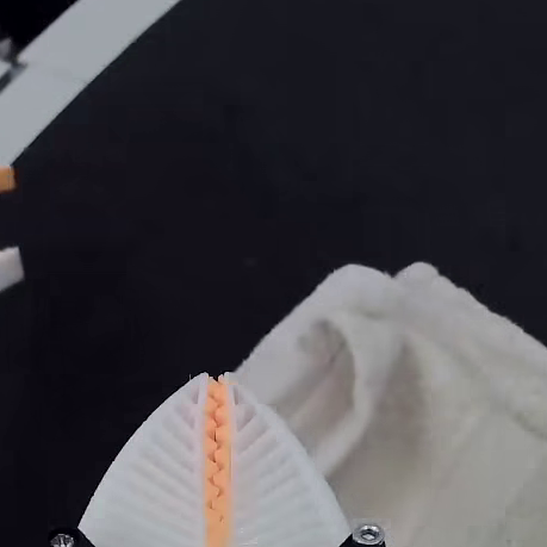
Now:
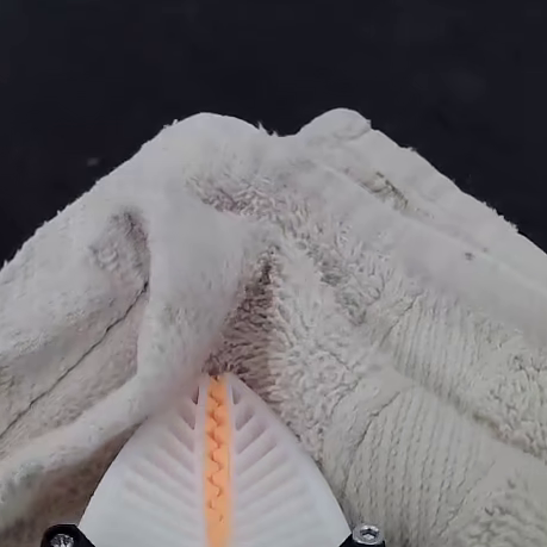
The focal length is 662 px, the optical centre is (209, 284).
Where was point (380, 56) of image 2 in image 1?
[441, 201]
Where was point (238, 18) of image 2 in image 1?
[334, 161]
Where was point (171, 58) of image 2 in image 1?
[286, 191]
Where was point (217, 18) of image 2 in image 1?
[317, 158]
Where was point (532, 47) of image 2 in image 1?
[537, 194]
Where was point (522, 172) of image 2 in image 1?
[530, 282]
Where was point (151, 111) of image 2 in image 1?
[282, 234]
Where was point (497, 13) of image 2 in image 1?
[515, 167]
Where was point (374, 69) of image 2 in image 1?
[438, 211]
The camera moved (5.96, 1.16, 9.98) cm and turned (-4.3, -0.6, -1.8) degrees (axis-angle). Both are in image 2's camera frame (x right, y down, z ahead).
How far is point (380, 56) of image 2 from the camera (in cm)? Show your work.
In image 1: (441, 201)
Lens distortion: too large to triangulate
Estimated depth: about 17.8 cm
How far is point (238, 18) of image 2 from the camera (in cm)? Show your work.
In image 1: (334, 161)
Lens distortion: too large to triangulate
Estimated depth: about 22.5 cm
